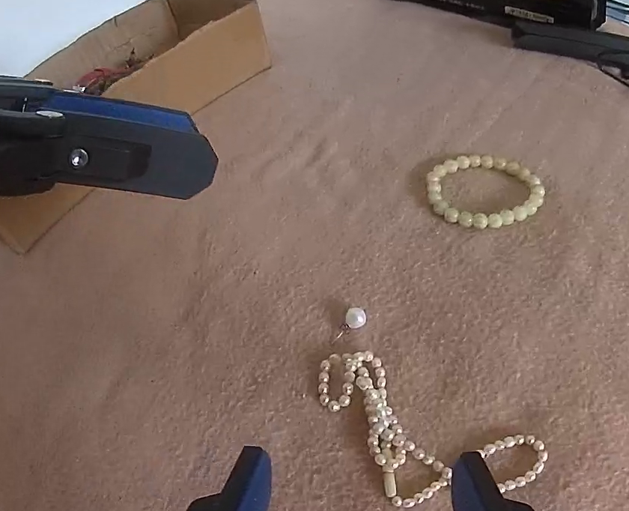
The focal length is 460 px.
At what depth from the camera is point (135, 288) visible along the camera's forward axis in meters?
0.237

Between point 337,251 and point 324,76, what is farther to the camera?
point 324,76

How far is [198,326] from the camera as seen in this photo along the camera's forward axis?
0.213m

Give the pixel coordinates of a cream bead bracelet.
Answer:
(485, 190)

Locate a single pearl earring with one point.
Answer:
(356, 316)

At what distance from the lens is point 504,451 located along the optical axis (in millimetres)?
152

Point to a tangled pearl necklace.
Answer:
(390, 430)

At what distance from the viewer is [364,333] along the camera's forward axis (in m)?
0.195

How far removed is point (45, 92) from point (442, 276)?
7.17 inches

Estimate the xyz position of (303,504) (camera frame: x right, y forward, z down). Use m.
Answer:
(-0.005, 0.154, 0.092)

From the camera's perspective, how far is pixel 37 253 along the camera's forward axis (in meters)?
0.280

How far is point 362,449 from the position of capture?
163mm

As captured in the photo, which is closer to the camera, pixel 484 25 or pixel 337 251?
pixel 337 251

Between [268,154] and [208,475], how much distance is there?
0.630 feet

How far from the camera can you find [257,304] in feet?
0.701

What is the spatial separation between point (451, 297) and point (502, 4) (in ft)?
1.045

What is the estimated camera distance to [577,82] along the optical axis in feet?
0.983

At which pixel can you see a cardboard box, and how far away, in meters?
(195, 40), 0.298 meters

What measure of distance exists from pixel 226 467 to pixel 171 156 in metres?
0.121

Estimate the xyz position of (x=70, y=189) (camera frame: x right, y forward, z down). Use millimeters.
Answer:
(-171, 290, -52)

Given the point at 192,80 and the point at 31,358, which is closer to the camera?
the point at 31,358
